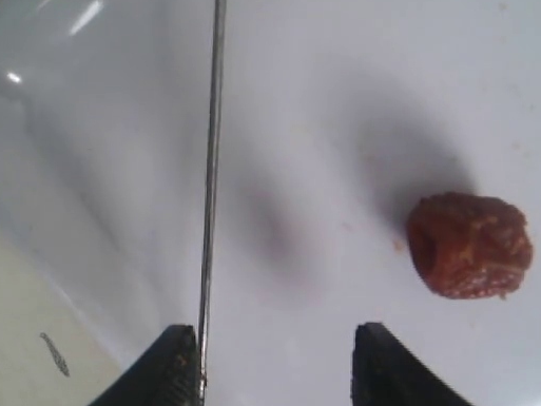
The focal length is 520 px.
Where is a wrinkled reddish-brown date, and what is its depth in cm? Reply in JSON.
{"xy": [470, 248], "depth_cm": 11.0}
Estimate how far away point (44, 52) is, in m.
0.127
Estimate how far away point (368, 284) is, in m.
0.138
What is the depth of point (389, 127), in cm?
13.0
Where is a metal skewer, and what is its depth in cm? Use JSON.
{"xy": [208, 198], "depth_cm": 13.4}
